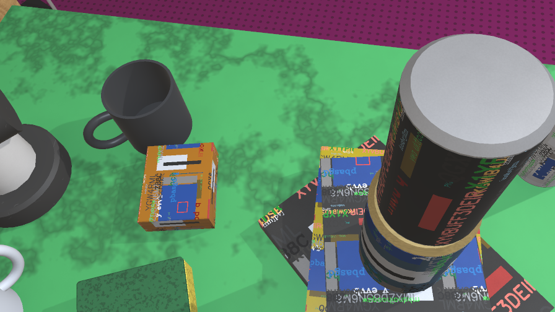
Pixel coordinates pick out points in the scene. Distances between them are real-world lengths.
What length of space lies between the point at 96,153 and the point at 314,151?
251mm

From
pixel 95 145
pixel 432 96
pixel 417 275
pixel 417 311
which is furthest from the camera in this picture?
pixel 95 145

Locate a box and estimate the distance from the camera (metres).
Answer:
[179, 187], 0.477 metres

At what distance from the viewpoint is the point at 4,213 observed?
0.477 m

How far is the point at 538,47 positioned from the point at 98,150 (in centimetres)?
160.6

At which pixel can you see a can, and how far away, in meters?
[461,134], 0.189 meters

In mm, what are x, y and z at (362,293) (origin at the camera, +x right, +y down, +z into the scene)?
(71, 114, 389)

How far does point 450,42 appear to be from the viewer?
213 millimetres

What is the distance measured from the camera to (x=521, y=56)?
0.673 ft

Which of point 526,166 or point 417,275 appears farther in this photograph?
point 526,166

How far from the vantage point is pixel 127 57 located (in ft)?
1.997

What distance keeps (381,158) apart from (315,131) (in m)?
0.103

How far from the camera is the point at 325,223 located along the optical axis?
1.381 ft

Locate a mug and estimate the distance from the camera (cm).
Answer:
(140, 98), 54.7 cm

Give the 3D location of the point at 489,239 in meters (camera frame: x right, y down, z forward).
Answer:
(0.204, 0.081, 0.451)

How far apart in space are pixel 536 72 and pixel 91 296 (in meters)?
0.392

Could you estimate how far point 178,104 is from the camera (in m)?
0.497

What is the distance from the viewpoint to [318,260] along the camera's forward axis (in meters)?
0.416

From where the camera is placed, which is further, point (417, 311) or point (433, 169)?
point (417, 311)

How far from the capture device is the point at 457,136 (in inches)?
7.45
